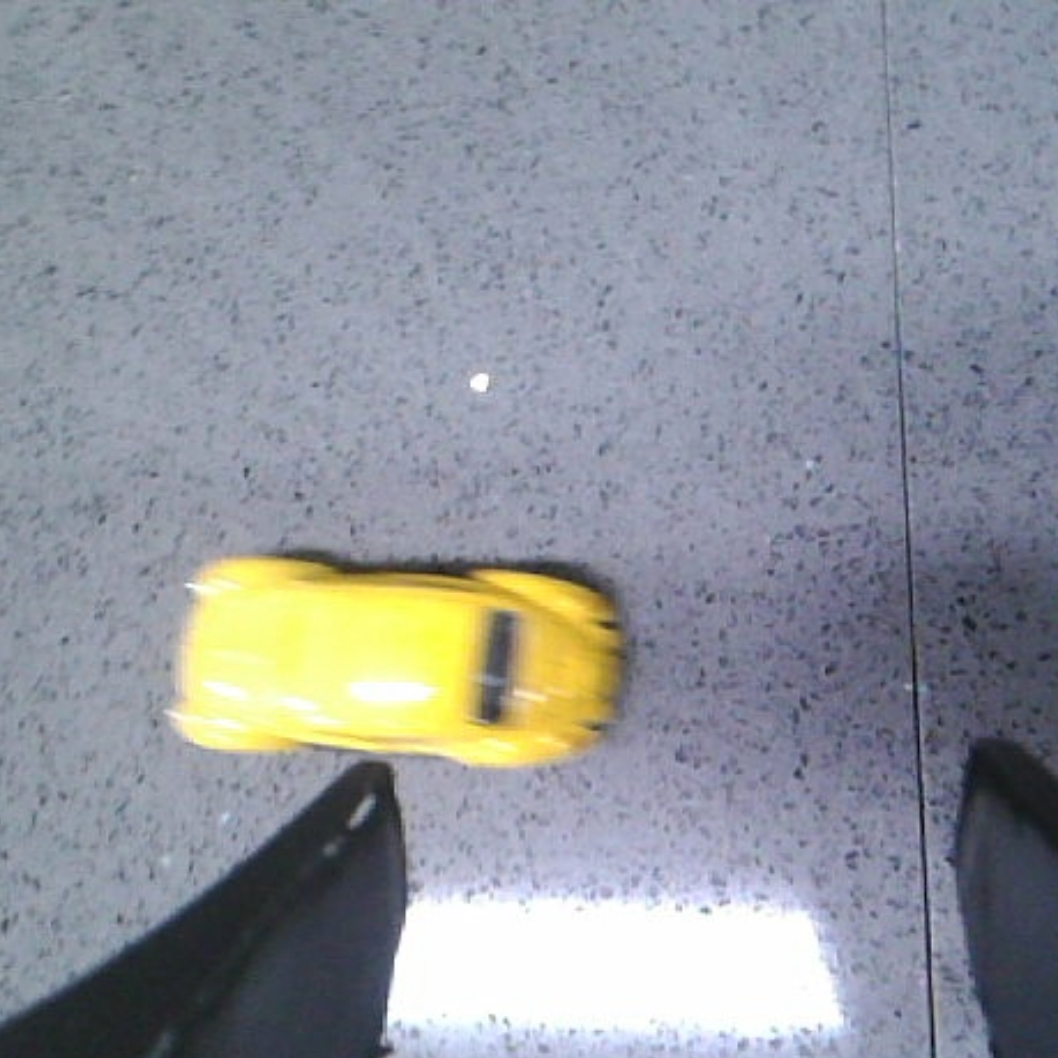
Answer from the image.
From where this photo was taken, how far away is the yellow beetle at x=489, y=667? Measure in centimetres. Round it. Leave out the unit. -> 26
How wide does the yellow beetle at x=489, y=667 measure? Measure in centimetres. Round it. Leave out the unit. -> 4
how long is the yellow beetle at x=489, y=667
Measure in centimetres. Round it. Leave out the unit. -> 10
